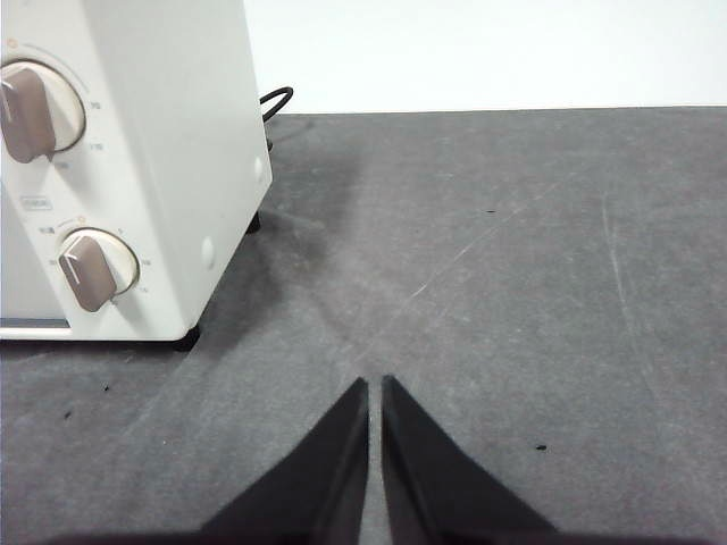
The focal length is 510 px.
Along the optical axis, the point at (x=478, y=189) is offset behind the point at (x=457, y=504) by 40 centimetres.
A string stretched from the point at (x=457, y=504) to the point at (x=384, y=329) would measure 24 centimetres.
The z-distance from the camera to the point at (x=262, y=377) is 29 centimetres.
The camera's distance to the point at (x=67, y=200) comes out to 23 centimetres.
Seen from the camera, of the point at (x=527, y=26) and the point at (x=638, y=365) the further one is the point at (x=527, y=26).
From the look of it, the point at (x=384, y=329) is 32 centimetres from the camera.
